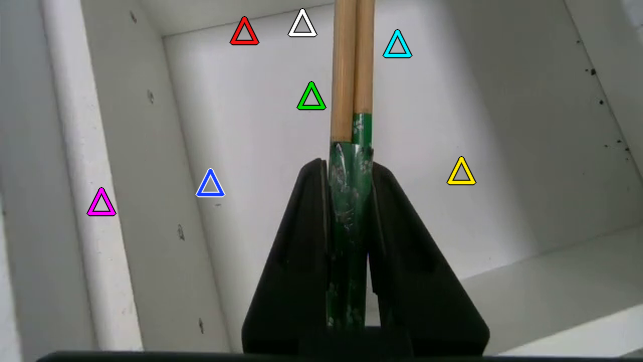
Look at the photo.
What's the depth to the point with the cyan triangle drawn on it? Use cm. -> I'd say 31.8 centimeters.
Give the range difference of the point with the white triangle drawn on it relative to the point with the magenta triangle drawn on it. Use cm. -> That's about 15.9 centimeters.
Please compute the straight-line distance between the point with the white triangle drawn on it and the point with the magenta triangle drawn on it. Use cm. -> Straight line: 24.4 centimeters.
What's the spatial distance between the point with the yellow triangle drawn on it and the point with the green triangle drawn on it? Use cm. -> Straight line: 15.1 centimeters.
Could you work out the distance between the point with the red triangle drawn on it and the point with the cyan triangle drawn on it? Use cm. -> 14.7 centimeters
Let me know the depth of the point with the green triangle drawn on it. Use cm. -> 30.2 centimeters or so.
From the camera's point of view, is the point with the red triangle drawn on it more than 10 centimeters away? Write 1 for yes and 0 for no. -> 1
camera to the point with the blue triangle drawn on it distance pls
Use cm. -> Looks like 28.4 centimeters.
